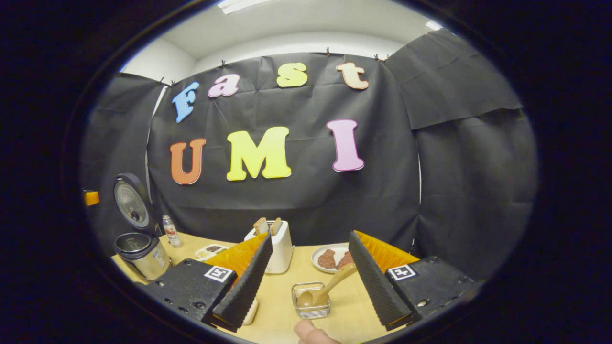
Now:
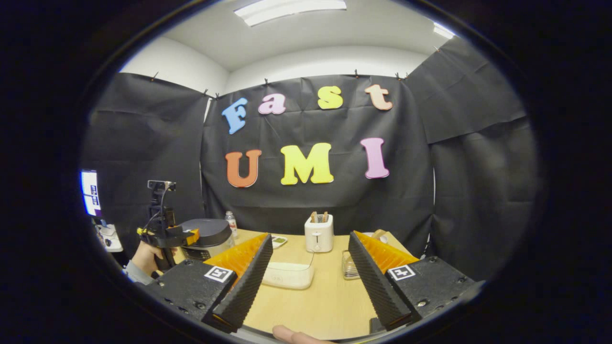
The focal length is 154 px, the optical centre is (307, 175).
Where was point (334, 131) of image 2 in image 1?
[294, 112]
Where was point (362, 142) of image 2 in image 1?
[329, 125]
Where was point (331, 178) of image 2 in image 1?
[288, 172]
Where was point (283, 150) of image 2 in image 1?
[230, 137]
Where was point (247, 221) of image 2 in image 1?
[194, 226]
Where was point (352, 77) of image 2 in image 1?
[322, 55]
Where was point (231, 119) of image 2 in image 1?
[180, 106]
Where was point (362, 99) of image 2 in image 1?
[332, 76]
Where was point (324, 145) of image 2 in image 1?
[280, 130]
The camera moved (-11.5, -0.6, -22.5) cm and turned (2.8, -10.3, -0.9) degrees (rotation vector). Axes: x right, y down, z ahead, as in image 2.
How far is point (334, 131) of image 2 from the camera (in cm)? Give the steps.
Match in image 1: (294, 112)
Lens distortion: too large to triangulate
Depth by eye ~ 104.2 cm
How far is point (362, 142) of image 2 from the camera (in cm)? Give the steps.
Match in image 1: (329, 125)
Lens distortion: too large to triangulate
Depth by eye ~ 97.3 cm
